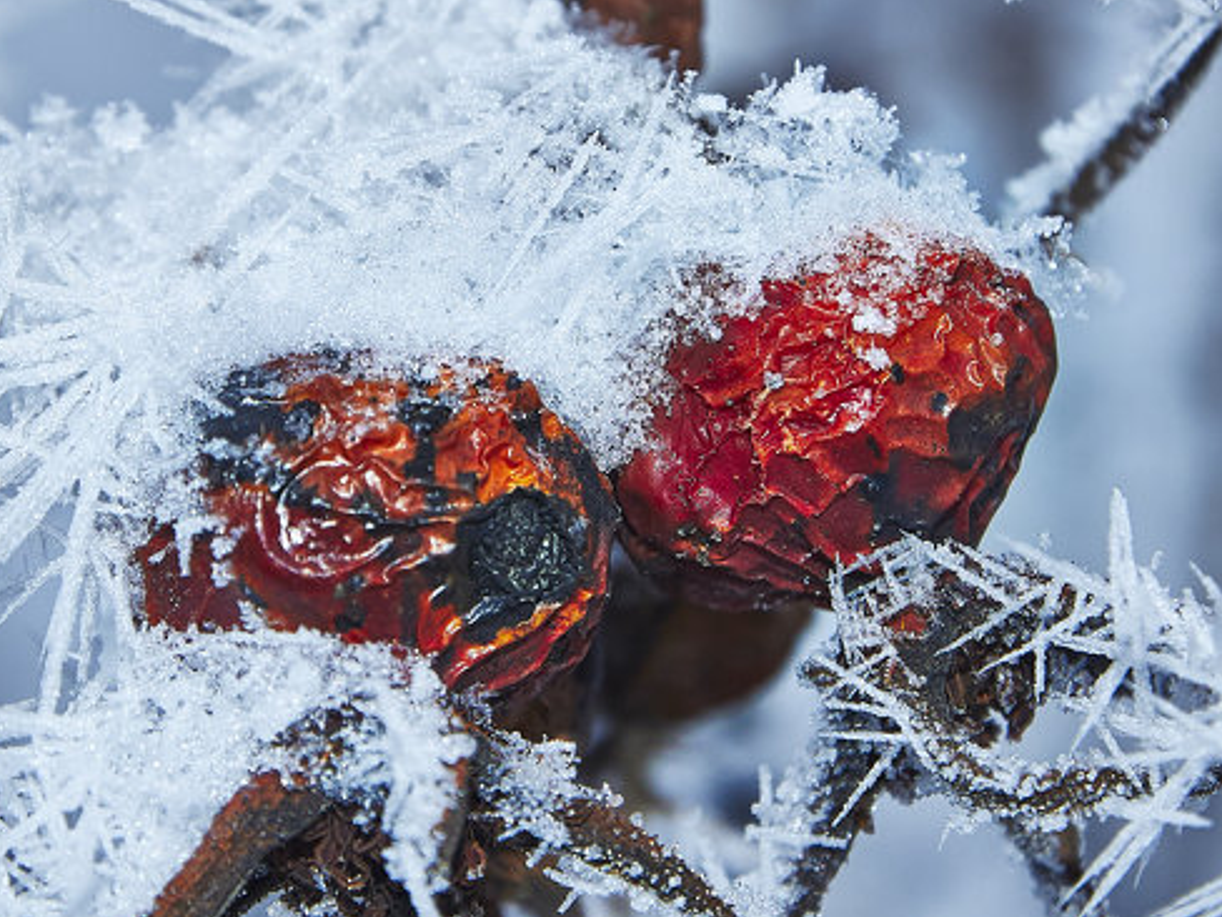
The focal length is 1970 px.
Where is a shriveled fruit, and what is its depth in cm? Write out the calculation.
Pixel: (391, 517)
Edge pixels: (159, 529), (609, 547)
Apparent span = sqrt((609 - 159)**2 + (547 - 529)**2) = 450 px
Actual span ~ 1.4 cm
Distance from the camera = focal length * actual span / apparent span = 1970 * 1.4 / 450 = 6.1 cm
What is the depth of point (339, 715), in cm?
6.0
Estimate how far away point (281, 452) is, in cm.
6.2
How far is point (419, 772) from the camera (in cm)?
5.8
